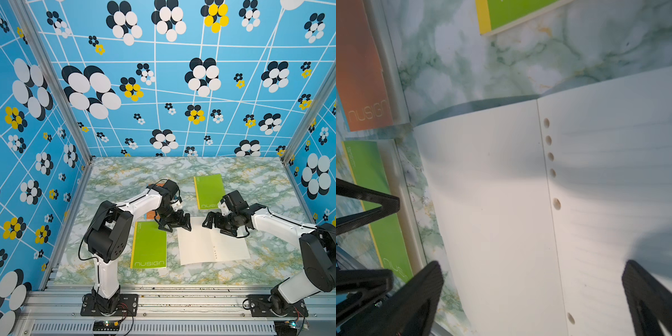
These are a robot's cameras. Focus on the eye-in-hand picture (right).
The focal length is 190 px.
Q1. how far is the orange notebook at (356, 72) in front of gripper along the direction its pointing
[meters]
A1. About 0.156 meters along the axis.

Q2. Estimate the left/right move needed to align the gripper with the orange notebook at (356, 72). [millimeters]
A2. Maybe 180 millimeters left.

